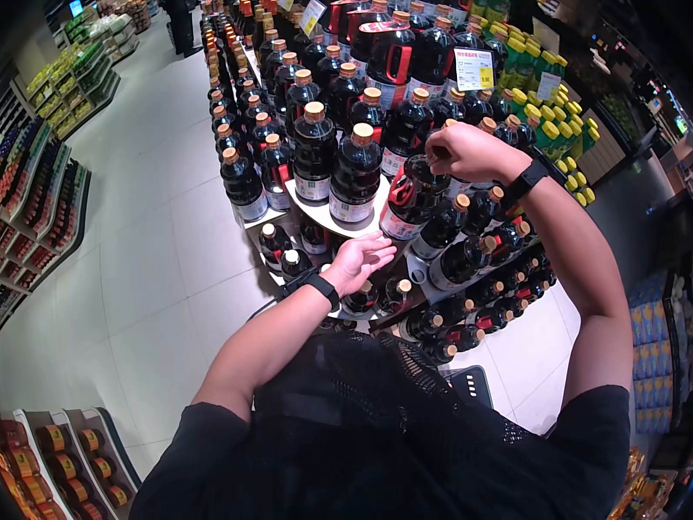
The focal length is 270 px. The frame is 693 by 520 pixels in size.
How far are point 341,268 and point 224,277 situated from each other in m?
1.341

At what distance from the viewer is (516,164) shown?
27.3 centimetres

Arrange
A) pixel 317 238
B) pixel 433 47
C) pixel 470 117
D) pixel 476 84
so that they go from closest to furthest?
pixel 433 47 → pixel 476 84 → pixel 470 117 → pixel 317 238

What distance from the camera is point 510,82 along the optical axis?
0.587 meters

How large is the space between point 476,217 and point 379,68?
45.7 cm

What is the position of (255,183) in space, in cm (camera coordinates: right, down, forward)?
(-24.8, -20.9, 68.5)

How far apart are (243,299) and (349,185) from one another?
123.7 centimetres

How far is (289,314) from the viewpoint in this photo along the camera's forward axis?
0.392 metres

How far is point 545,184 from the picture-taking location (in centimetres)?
24.9

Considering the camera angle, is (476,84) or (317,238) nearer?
(476,84)

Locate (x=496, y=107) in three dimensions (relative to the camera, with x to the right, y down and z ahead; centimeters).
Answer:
(40.6, -41.9, 56.2)

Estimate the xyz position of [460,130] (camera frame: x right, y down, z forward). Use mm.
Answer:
(154, -176, 310)

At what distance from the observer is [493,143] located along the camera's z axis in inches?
11.47

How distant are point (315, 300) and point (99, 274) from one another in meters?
2.237

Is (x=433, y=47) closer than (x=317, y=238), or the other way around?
(x=433, y=47)

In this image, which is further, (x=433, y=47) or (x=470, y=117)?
(x=470, y=117)

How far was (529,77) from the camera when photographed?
0.574 metres

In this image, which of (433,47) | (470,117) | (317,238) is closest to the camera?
(433,47)

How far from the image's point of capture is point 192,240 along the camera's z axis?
5.243 ft

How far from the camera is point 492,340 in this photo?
1.487 metres

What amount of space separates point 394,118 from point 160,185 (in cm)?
209.9

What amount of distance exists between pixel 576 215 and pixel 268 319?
1.431 ft

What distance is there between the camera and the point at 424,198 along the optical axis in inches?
18.57
